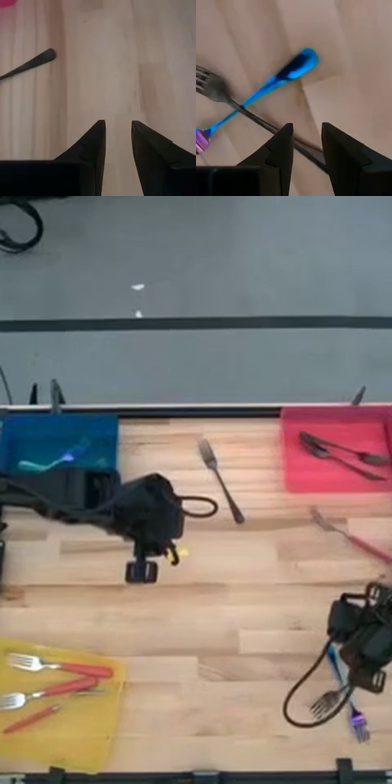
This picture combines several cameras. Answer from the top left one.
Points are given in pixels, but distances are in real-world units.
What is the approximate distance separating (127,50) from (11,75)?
0.611 feet

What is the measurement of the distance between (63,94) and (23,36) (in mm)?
126

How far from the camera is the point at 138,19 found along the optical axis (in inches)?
10.97

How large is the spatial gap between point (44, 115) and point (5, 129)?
0.063 m

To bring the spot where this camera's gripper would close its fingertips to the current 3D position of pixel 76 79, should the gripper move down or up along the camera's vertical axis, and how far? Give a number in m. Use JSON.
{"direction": "up", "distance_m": 0.048}

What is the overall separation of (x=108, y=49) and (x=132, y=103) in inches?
3.65

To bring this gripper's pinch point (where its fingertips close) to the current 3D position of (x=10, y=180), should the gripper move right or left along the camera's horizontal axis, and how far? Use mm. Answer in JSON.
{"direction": "left", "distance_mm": 33}

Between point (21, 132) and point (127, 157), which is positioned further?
point (21, 132)

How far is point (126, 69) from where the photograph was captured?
0.263m

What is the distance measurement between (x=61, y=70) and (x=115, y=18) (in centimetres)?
12.1

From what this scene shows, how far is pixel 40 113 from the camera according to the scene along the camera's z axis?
266 millimetres

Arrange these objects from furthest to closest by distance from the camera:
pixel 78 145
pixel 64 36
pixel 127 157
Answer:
pixel 64 36, pixel 127 157, pixel 78 145

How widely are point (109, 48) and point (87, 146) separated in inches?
8.95

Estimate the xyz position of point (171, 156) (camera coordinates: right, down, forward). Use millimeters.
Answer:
(27, 21, 63)

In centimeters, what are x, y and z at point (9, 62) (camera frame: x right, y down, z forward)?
(-14.3, -5.8, 29.2)

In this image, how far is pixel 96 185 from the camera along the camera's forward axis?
0.209 feet

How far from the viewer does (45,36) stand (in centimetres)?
29.3

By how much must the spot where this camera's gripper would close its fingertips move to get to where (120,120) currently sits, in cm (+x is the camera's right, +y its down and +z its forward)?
(1.7, 1.2, 14.0)

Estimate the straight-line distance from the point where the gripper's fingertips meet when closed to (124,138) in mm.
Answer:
140

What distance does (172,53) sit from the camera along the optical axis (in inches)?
10.22

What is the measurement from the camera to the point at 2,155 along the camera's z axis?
259mm

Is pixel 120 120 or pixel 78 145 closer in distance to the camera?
pixel 78 145

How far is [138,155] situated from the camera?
0.091 m

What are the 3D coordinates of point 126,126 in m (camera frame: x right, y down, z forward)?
(0.040, 0.040, 0.246)

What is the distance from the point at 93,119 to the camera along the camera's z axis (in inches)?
10.00

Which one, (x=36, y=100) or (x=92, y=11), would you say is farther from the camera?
(x=92, y=11)

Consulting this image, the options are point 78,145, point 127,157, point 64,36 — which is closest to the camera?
point 78,145
